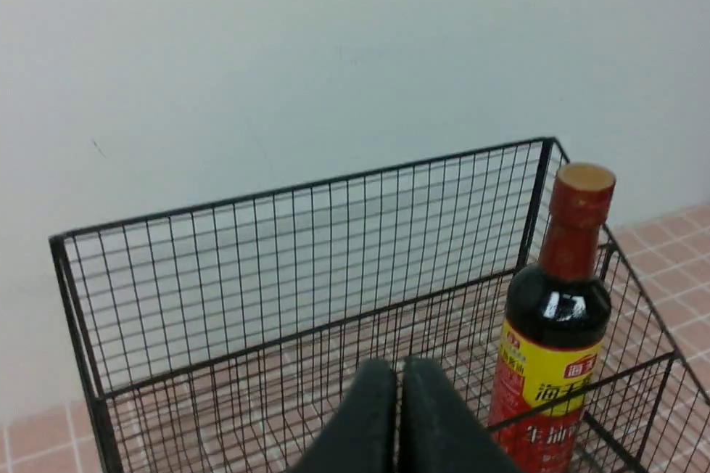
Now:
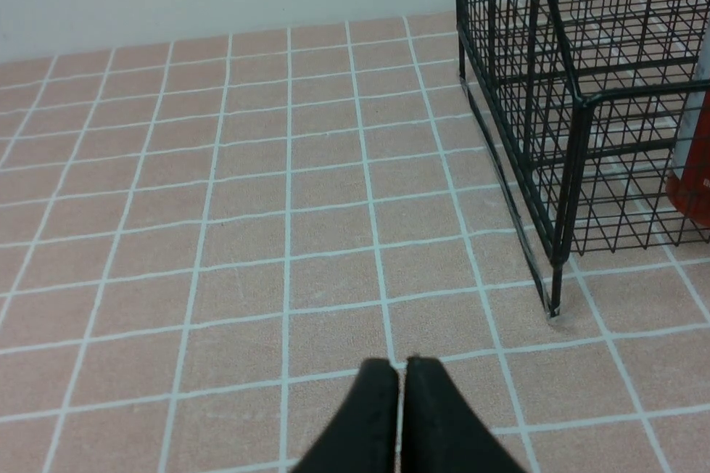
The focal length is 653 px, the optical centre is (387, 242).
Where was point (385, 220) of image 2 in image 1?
out of view
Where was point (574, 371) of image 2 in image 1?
out of view
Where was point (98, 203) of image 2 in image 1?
out of view
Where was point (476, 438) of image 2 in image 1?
on the gripper
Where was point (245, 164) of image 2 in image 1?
out of view
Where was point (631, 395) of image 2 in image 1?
out of view
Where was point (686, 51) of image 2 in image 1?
hidden
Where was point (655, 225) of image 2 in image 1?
out of view
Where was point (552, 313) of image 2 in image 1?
out of view
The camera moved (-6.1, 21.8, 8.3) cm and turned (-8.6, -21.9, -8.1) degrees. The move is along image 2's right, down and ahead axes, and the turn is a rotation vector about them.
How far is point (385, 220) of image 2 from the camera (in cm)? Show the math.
In image 1: out of view, so can't triangulate
Estimated depth: about 36.6 cm
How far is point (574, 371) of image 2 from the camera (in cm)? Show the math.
In image 1: out of view, so can't triangulate
Estimated depth: about 28.3 cm
